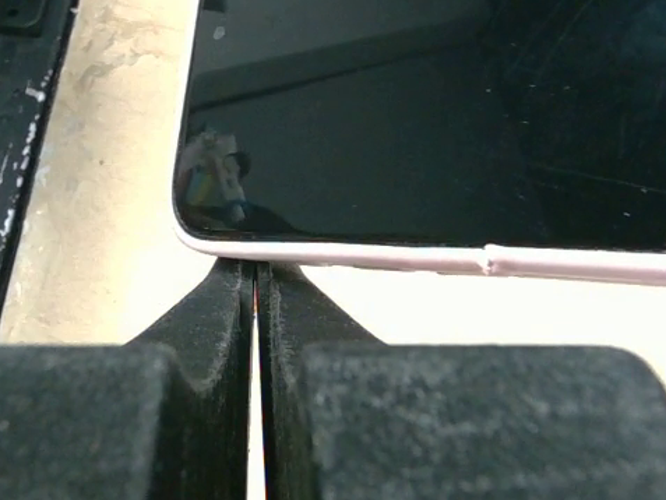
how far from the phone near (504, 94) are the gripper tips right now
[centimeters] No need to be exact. 8 centimeters
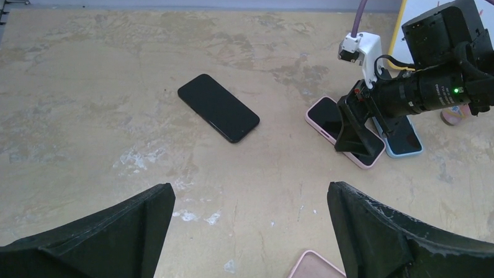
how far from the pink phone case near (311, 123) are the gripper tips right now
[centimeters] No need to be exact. 35 centimeters
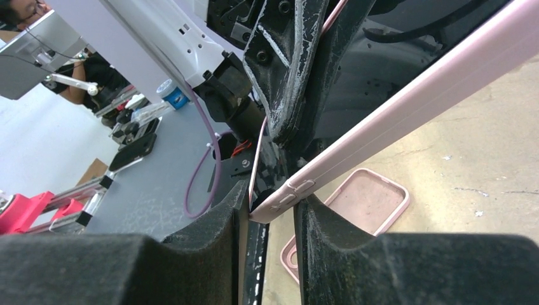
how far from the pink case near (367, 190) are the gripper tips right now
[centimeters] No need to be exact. 21 centimeters
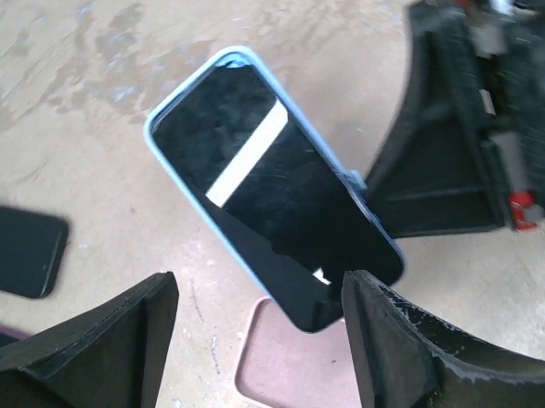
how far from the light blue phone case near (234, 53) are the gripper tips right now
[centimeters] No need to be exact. 12 centimeters
